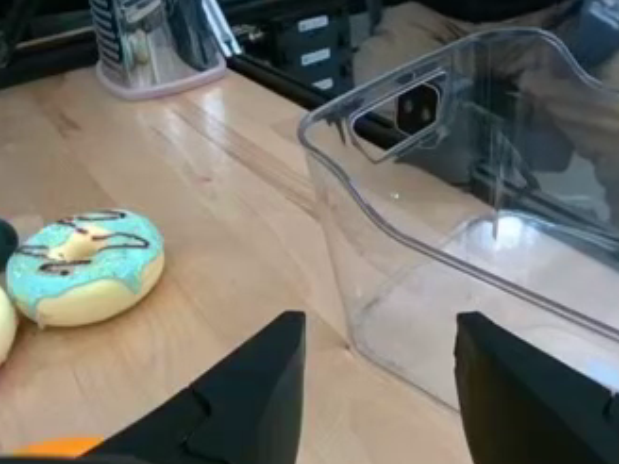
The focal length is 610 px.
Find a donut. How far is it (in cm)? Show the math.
Pixel: (85, 266)
Edges: (10, 291), (160, 246)
Size in the image = sqrt((160 - 10)^2 + (291 - 246)^2) = 157 px
Physical size ≈ 7.9 cm
Distance = focal length * physical size / size in the image = 610 * 7.9 / 157 = 30.7 cm
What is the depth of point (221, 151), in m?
0.492
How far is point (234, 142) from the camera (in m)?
0.507
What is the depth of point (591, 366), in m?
0.276
